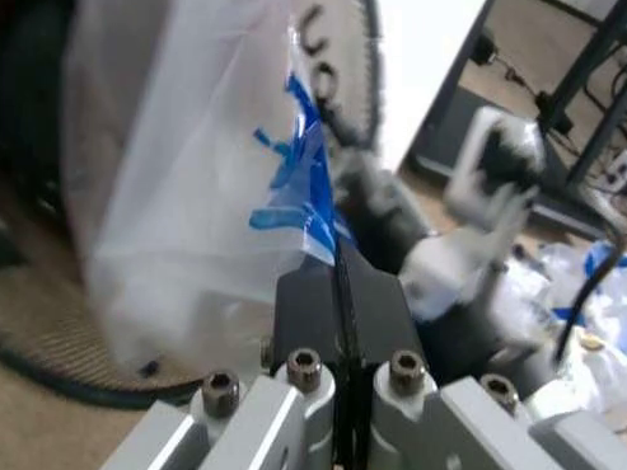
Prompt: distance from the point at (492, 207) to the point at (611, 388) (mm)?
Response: Roughly 708 mm.

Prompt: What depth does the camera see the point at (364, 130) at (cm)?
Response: Roughly 24.7 cm.

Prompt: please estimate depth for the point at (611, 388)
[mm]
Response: Roughly 702 mm.

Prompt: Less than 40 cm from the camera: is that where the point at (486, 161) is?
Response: Yes.

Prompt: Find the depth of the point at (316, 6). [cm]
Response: Roughly 25.6 cm.

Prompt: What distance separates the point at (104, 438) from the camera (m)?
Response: Roughly 0.453 m.

